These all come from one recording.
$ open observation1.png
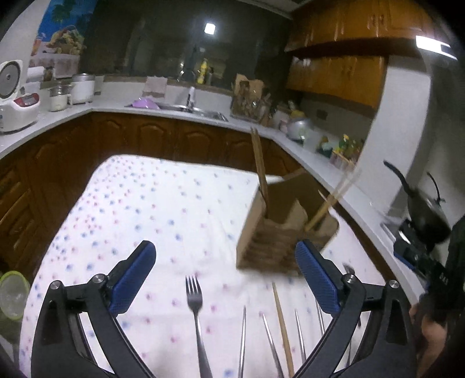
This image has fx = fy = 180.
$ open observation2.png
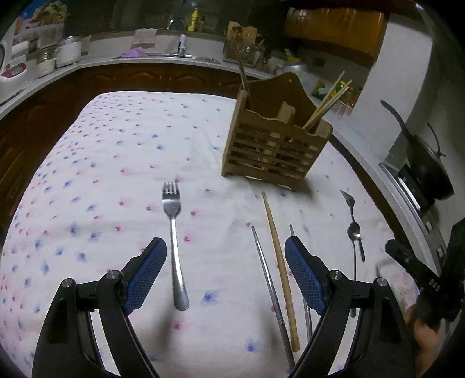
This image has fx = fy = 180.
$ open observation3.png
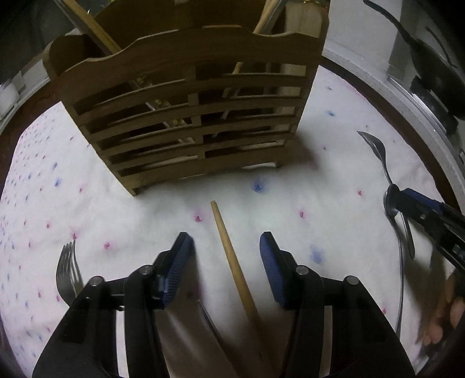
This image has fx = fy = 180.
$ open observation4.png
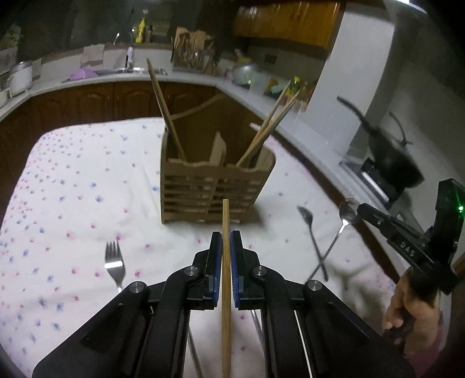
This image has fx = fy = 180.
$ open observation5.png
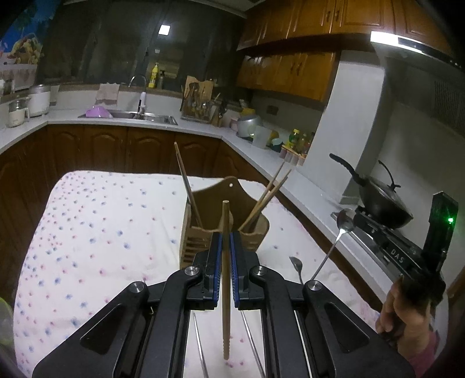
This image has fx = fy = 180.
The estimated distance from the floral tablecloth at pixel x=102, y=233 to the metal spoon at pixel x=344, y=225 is 18.1 inches.
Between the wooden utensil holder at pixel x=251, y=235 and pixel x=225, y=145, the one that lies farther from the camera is pixel x=225, y=145.
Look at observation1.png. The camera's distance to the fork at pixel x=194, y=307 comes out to 8.5 inches.
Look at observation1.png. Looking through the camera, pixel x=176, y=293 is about 9.1 inches away.
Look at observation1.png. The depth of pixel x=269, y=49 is 58.0 inches.
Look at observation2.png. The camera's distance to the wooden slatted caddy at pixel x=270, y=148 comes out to 10.0 inches.
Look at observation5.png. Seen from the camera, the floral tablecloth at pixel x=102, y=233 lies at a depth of 12.8 inches.
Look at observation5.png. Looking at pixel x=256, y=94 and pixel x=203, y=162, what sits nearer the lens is pixel x=203, y=162.
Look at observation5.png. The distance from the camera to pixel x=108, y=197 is 17.0 inches.
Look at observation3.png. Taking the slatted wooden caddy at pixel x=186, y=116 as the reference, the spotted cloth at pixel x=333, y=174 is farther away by 2.3 inches.
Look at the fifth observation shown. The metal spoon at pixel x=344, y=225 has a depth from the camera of 8.2 inches.
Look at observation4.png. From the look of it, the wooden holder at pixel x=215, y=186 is 9.3 inches from the camera.
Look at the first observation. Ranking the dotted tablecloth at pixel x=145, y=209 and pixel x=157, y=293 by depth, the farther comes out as the dotted tablecloth at pixel x=145, y=209.
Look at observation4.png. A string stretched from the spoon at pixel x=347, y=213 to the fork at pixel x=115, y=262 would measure 12.3 inches.
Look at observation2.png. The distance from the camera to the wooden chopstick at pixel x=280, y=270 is 7.8 inches.
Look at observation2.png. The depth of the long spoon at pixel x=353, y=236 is 10.2 inches.
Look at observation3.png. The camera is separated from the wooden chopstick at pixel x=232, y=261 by 4.5 inches.
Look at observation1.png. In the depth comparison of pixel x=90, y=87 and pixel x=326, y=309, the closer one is pixel x=326, y=309.
